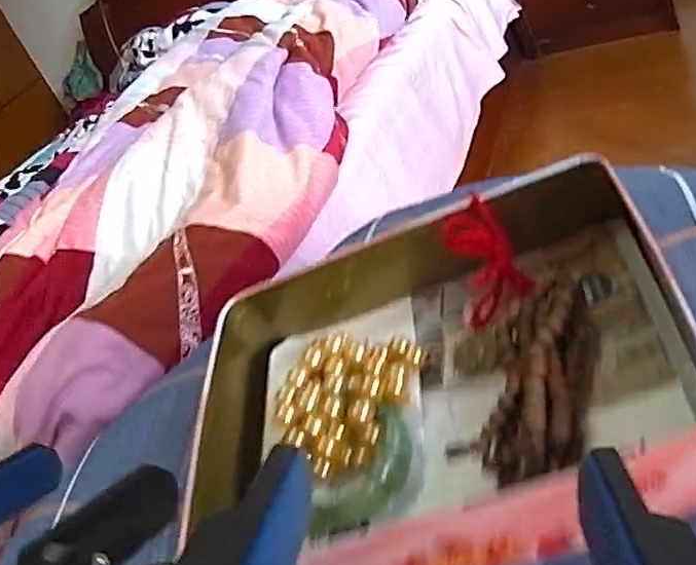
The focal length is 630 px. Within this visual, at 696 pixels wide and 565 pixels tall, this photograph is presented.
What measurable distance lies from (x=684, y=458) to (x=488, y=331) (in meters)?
0.13

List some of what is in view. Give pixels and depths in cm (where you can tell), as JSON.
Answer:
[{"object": "open pink-sided metal tin", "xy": [515, 547], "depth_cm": 18.6}, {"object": "red knot", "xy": [488, 249], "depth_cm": 28.0}, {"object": "brown bead string", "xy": [547, 391]}, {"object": "gold bead string", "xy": [341, 405]}, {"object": "green bangle", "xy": [381, 476]}]

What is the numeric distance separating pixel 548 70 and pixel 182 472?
1888 mm

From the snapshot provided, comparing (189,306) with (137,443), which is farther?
(189,306)

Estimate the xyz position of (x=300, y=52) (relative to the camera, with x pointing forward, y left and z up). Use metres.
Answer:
(1.010, 0.086, 0.384)

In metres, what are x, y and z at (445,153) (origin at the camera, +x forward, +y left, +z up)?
(1.276, -0.198, 0.268)

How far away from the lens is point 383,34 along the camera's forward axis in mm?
1255

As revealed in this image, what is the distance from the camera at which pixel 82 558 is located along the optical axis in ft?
0.43

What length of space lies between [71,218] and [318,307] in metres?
0.72

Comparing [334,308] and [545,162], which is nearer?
[334,308]

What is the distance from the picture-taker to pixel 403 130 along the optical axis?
1.14 meters

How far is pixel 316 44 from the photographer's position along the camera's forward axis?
105.1 centimetres

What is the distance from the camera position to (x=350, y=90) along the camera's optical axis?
1.08m

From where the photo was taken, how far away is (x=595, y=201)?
10.70 inches

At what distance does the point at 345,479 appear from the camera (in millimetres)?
245

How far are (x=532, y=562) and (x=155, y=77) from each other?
1443 millimetres

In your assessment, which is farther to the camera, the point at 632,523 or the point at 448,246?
the point at 448,246

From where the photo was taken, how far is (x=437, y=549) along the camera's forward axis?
187 mm
